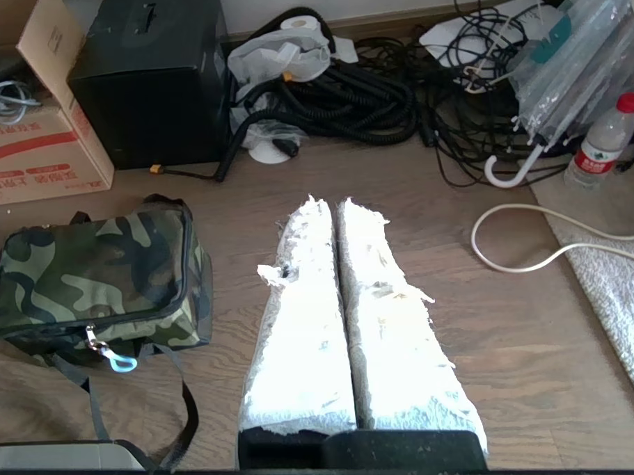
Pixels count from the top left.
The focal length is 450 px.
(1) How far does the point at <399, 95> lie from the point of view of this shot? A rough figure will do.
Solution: Roughly 42 in.
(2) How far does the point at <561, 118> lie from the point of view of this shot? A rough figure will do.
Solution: Roughly 32 in.
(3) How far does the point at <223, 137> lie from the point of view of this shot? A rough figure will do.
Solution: Roughly 40 in.
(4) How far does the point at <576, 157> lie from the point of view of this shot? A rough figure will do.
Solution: Roughly 35 in.
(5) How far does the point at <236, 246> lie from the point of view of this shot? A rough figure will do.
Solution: Roughly 36 in.
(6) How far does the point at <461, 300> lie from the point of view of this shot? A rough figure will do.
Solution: Roughly 32 in.
